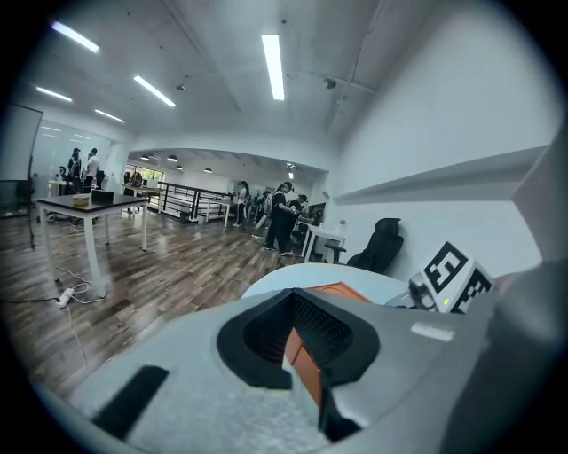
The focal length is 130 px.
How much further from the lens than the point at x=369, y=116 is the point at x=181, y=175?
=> About 9.9 ft.
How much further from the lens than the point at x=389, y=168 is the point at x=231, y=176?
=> About 12.0 ft.
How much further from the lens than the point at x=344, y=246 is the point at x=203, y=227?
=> About 3.9 ft.
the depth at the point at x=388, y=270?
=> About 3.3 ft.
